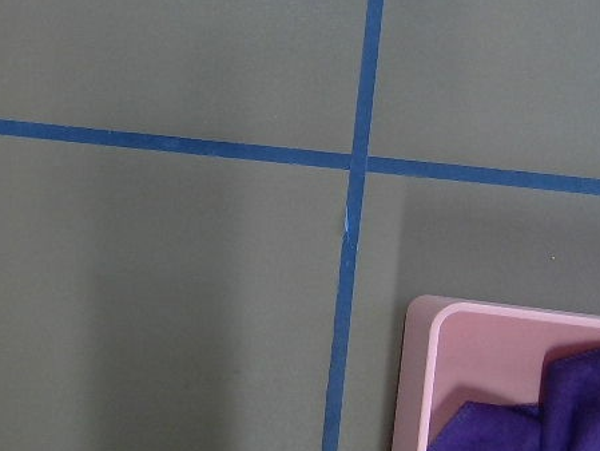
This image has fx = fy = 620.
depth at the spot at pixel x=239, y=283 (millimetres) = 397
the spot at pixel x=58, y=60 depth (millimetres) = 391
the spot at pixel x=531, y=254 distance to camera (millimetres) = 400
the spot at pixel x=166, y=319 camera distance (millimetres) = 396
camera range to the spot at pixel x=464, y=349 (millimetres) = 396
